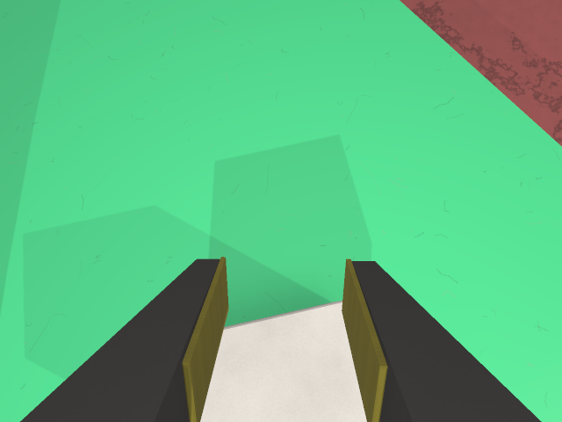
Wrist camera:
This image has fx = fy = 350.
<question>Judge whether the box seen at (285, 370) lies more than 20 centimetres away from the camera. (yes/no)</question>
<answer>No</answer>
<question>Give me the range from the camera to point (10, 190). (in centimeters) Leave out the unit.</question>
<answer>29.3</answer>
<question>Please report the distance between the lens and point (203, 167). (in centimeters) Leave out the unit.</question>
<answer>29.3</answer>
<question>How far off is point (234, 96) from the box seen at (285, 370) in centimeters? Leave out the unit.</question>
<answer>23.4</answer>
<question>Guess how far point (493, 57) is from the lens. (in centimeters) Leave out the unit.</question>
<answer>102.9</answer>
<question>Tell me which of point (231, 412) and point (45, 366) sits nearer to the lens.</question>
<answer>point (231, 412)</answer>
<question>How far would I have to move to get from point (45, 366) to point (10, 190) in a straight line in centimeters? Leave out the unit.</question>
<answer>14.7</answer>
